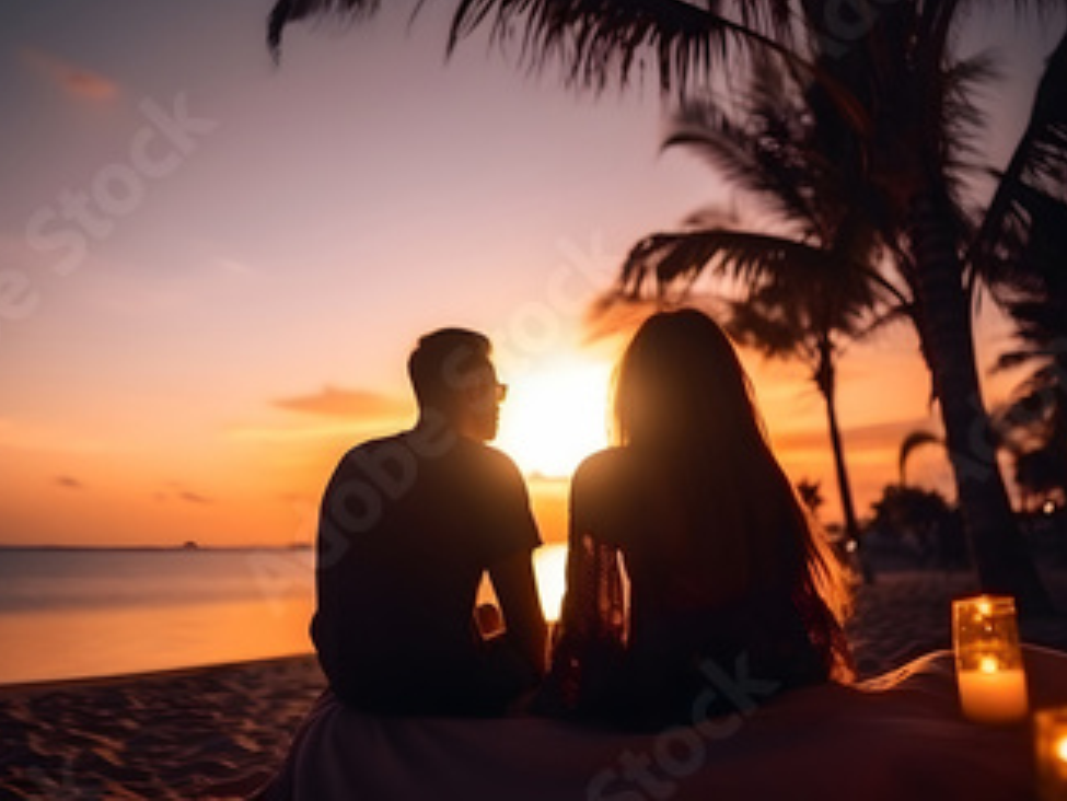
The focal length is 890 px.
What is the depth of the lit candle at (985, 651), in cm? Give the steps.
Endpoints: (979, 595), (997, 723)
True span ≈ 25.1 cm
Span in the image = √((997 − 979)² + (723 − 595)²) = 129 px
Depth = focal length × true span ÷ span in the image = 890 × 25.1 ÷ 129 = 173.2 cm
